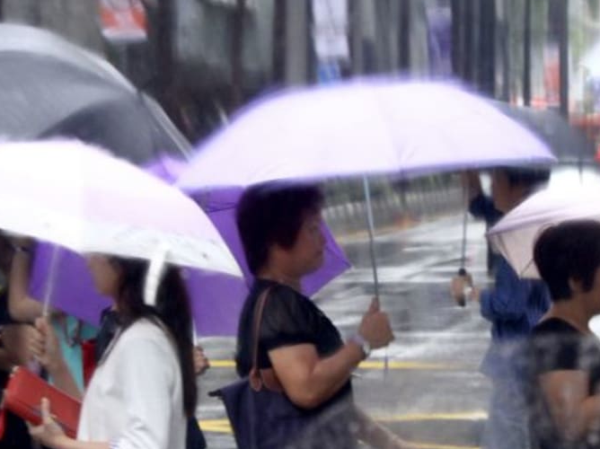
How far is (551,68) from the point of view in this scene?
18.4 metres

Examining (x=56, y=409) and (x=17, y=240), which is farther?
(x=17, y=240)

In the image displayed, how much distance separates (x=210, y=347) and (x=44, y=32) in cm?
1397

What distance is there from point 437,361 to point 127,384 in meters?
17.1

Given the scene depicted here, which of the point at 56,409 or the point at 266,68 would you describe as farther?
the point at 266,68

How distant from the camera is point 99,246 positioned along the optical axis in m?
7.52

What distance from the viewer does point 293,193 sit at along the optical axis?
829 centimetres

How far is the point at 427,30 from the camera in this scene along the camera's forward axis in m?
38.1

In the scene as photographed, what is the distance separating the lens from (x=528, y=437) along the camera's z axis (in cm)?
930

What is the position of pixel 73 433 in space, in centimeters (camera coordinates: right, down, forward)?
(-56, 52, 803)

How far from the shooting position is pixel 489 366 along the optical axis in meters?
11.2

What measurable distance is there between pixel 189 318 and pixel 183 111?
33118 mm

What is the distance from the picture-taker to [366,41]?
4730cm

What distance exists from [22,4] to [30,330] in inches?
1290

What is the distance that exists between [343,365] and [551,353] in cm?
53

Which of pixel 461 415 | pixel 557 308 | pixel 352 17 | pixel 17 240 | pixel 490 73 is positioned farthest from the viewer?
pixel 352 17

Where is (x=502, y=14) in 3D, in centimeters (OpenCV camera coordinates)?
(197, -204, 3172)

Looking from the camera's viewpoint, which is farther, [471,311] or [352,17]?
[352,17]

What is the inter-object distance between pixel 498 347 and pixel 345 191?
13.9 feet

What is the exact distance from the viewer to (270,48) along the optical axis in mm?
46638

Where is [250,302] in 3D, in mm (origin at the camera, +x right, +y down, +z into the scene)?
(-123, 192, 8056)

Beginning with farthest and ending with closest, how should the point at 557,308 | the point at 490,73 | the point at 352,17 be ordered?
1. the point at 352,17
2. the point at 490,73
3. the point at 557,308

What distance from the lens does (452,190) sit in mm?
36519
